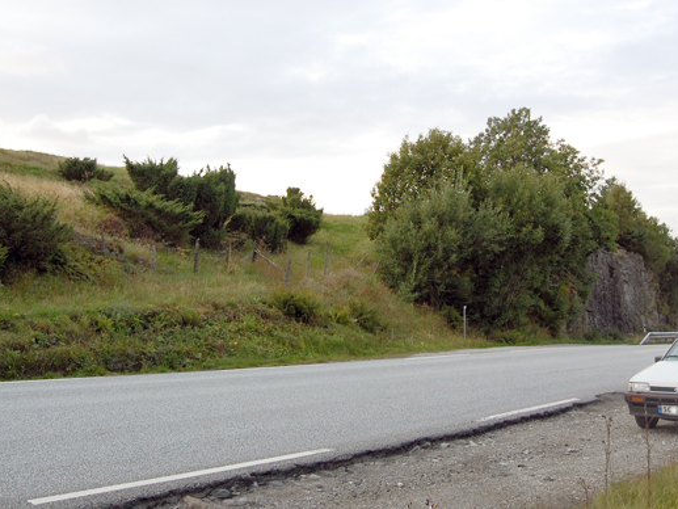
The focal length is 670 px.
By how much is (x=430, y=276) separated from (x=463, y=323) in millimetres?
2572

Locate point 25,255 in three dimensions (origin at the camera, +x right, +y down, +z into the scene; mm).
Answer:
(-8543, 17, 18698)

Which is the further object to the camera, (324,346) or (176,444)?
(324,346)

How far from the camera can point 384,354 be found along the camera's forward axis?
1991 cm

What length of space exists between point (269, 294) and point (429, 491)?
599 inches

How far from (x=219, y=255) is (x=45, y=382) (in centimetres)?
1770

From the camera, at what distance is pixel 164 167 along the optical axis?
31.3 metres

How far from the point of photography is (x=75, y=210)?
1031 inches

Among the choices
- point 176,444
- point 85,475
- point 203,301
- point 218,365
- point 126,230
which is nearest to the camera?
point 85,475

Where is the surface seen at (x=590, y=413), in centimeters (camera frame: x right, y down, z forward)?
(378, 239, 988)

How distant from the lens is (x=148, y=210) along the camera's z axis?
2742 centimetres

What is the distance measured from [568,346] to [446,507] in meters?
23.0

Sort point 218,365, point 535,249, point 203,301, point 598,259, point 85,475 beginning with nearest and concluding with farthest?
point 85,475, point 218,365, point 203,301, point 535,249, point 598,259

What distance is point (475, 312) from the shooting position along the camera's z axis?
102 feet

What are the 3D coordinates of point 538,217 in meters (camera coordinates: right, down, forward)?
(9.58, -1.79, 31.73)

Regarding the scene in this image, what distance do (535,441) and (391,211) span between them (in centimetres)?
2906

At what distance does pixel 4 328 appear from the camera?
45.6ft

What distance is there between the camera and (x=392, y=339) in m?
22.9

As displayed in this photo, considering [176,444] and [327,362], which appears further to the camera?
[327,362]

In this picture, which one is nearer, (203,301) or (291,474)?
(291,474)

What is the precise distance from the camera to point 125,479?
18.4 feet

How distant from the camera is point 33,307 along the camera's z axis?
1542 cm

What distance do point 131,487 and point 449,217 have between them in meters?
24.7
